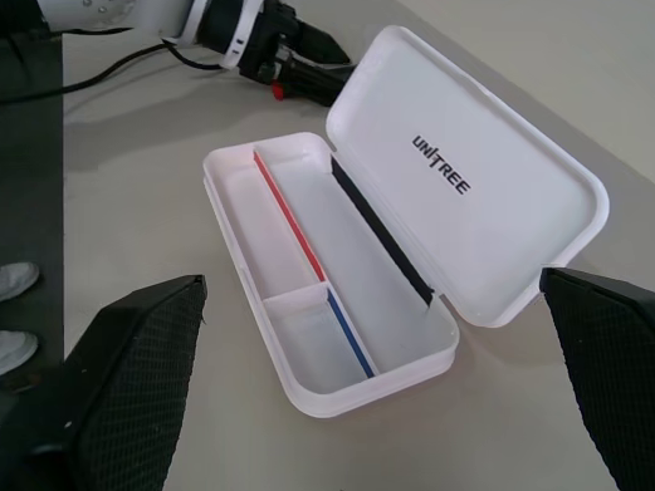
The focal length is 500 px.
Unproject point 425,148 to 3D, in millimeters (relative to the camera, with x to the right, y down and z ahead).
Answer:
(56, -55, 279)

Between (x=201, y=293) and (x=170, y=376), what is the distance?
0.070ft

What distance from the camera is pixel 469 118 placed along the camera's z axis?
0.256 metres

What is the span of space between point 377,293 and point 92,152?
247mm

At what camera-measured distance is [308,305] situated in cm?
26.5

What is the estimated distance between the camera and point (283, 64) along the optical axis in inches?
15.38

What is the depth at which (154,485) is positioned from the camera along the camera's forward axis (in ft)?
0.241

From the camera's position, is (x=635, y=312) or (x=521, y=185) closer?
(x=635, y=312)

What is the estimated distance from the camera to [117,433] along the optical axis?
2.47 inches

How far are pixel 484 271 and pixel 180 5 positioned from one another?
10.98 inches

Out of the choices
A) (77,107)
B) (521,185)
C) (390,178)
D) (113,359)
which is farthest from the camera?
(77,107)

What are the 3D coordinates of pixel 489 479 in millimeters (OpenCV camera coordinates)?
(68, 97, 203)

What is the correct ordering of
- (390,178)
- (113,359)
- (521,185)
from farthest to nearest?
(390,178), (521,185), (113,359)

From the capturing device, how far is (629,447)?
2.83 inches

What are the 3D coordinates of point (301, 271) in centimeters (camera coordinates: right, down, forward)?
(-1.5, 1.5, 28.4)

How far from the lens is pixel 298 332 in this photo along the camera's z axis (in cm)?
25.6

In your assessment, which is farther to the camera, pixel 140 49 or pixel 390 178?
pixel 140 49

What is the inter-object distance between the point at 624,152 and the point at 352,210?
22.6 cm

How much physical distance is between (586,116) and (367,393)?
1.087 feet

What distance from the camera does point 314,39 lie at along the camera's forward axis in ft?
1.339

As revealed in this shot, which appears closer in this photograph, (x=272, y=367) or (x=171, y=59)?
(x=272, y=367)

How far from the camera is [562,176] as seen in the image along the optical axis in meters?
0.214
